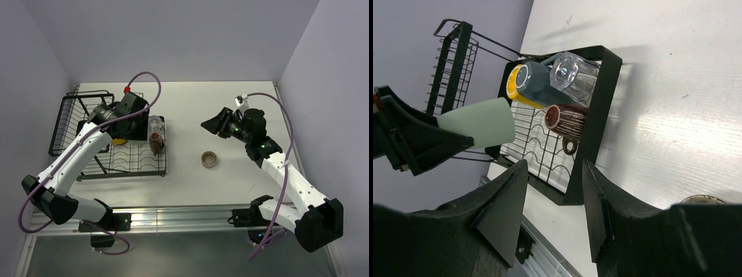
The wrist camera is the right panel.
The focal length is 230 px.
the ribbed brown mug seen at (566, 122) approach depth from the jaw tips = 17.3 centimetres.
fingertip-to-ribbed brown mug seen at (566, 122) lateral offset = Right by 1.1 centimetres.
